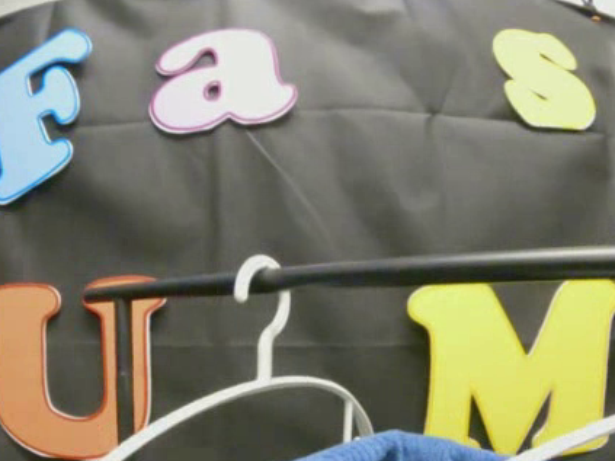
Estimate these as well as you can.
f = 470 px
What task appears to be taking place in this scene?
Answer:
It appears that clothing on a hanger is being hung on or removed from a rail.
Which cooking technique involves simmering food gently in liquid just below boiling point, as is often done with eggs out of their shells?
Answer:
Poaching
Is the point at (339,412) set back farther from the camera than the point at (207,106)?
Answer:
No
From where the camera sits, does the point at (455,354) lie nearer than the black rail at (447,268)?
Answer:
No
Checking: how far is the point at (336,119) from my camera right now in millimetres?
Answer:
About 668 mm from the camera.
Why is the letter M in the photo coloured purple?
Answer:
The letter M is yellow, not purple.
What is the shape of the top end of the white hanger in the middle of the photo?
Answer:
A curved hook
